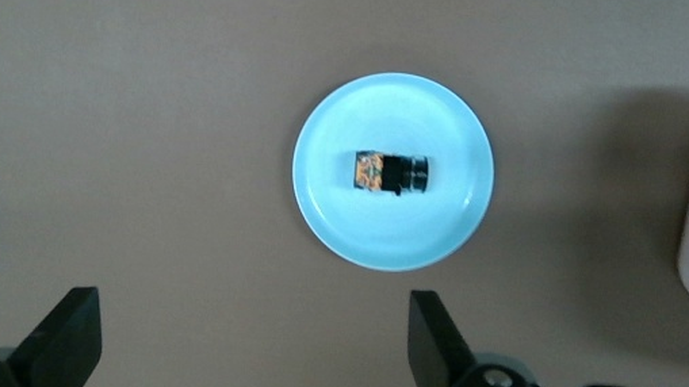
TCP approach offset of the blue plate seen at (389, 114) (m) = 0.34
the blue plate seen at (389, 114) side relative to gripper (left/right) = right
